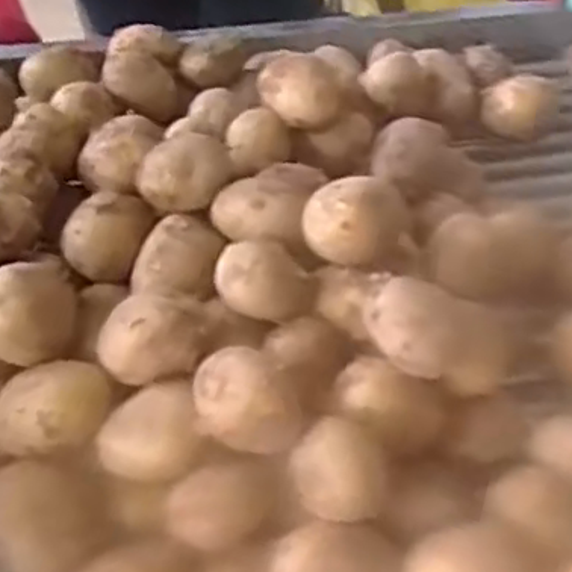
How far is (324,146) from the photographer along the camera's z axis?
28.16 inches

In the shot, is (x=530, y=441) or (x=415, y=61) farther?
(x=415, y=61)

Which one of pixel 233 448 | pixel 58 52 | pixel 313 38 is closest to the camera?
pixel 233 448

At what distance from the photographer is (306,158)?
725mm

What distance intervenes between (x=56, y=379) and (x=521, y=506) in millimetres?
302

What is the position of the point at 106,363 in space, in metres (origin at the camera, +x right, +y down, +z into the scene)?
(-0.110, 0.048, 0.564)

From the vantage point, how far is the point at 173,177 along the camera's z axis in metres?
0.613

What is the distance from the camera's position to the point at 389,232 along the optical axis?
605 millimetres

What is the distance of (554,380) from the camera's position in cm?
59.0

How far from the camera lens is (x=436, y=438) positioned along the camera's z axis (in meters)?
0.559

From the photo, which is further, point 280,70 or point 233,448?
point 280,70

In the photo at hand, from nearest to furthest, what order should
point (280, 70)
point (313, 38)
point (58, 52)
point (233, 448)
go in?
point (233, 448)
point (280, 70)
point (58, 52)
point (313, 38)

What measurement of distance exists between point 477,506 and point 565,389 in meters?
0.099

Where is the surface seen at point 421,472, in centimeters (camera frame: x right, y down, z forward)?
(8.5, 11.7, 55.4)

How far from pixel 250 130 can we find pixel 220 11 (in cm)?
42.0

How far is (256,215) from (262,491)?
7.24 inches

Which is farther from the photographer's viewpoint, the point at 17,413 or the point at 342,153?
the point at 342,153

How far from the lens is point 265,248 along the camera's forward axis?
1.848 ft

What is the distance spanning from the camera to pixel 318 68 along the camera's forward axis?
0.707 metres

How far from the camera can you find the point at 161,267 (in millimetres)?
611

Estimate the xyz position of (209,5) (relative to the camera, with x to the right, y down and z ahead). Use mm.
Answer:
(-89, -330, 1046)

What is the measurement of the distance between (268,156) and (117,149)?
0.386ft

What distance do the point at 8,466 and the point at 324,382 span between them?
0.198m
